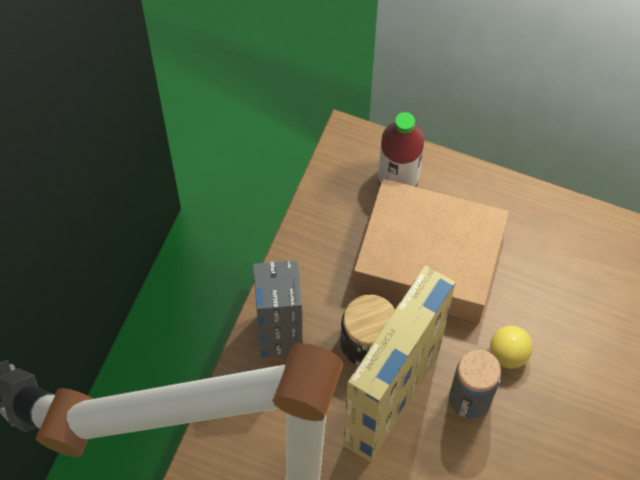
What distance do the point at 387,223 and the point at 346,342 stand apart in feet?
0.701

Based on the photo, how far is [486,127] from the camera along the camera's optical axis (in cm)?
266.6

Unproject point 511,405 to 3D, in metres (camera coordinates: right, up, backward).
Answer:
(0.300, -0.259, -2.089)

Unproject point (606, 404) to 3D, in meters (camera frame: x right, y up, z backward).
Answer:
(0.449, -0.258, -2.090)

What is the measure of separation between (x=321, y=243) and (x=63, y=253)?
1.545 feet

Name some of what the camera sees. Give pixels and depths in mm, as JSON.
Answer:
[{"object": "box", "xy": [278, 307], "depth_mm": 1946}]

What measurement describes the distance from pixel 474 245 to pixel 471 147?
658mm

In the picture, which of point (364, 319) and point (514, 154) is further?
point (514, 154)

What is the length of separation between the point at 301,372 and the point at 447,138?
149.8 cm

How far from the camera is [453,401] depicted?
205.5 centimetres

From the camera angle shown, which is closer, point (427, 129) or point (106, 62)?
point (106, 62)

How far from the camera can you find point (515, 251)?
220.6cm

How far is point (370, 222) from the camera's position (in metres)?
2.147

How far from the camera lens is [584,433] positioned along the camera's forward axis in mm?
2069

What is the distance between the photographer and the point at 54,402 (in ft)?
5.004

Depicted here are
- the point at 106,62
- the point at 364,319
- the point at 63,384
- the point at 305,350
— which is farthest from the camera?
the point at 63,384

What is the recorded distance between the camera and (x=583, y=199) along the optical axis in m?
2.250

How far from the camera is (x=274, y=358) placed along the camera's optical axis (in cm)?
212.1
